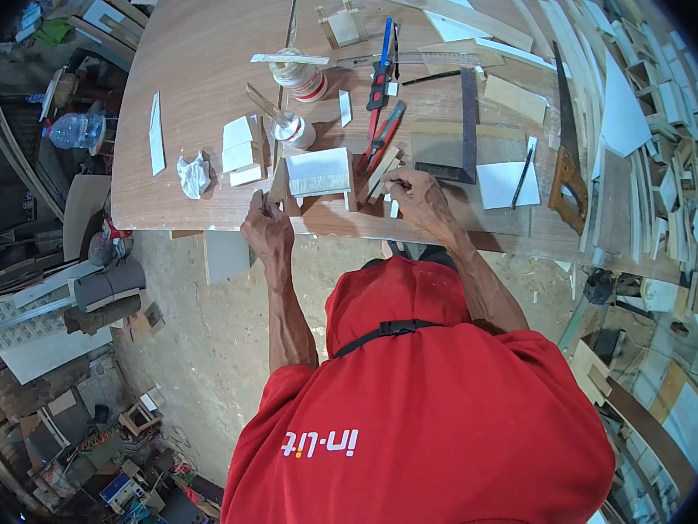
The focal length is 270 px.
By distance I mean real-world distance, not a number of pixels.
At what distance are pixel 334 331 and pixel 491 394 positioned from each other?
29.9cm

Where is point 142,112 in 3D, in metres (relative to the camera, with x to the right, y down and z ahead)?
(-0.718, -0.539, 0.621)

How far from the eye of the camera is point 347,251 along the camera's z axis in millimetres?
1347

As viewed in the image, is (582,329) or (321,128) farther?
(582,329)

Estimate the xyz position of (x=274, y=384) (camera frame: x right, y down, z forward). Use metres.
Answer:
(-0.102, 0.167, 0.330)

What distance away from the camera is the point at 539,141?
0.41 meters

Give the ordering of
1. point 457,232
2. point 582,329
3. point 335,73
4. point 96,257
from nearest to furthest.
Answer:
point 457,232
point 335,73
point 582,329
point 96,257

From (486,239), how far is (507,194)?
0.10 m

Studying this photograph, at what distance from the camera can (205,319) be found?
1679 mm

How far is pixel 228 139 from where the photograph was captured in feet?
1.70

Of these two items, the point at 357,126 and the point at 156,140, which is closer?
the point at 357,126

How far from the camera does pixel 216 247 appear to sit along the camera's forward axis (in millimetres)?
1536

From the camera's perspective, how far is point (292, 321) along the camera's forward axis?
39.3cm

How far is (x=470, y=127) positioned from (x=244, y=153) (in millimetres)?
463

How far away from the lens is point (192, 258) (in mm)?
1624

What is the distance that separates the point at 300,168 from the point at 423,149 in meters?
0.23

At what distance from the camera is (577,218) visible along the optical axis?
399 mm

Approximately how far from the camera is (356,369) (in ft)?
0.95

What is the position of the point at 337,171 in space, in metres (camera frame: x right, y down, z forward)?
(-0.019, -0.162, 0.460)

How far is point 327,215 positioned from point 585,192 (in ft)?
1.86

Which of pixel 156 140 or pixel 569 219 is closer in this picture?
pixel 569 219

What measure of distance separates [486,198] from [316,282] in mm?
1096

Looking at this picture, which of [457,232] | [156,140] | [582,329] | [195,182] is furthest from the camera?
[582,329]
